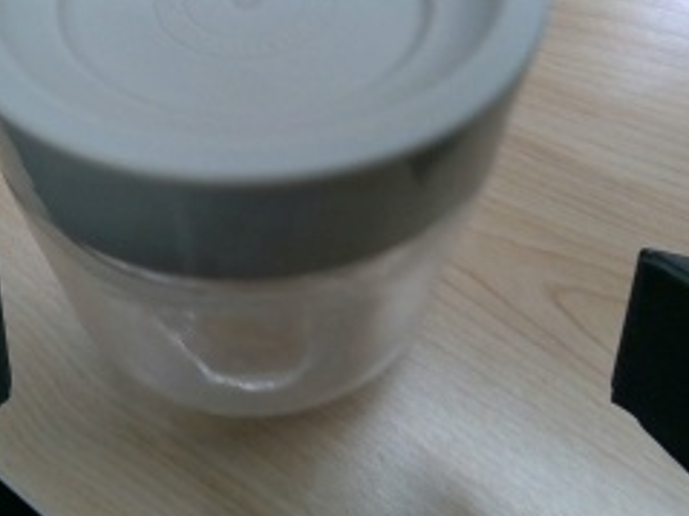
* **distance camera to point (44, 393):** 0.132 metres.
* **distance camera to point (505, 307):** 0.157 metres.
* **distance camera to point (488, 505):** 0.132 metres.
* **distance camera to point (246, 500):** 0.127 metres.
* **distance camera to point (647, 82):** 0.205 metres.
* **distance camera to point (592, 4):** 0.224 metres.
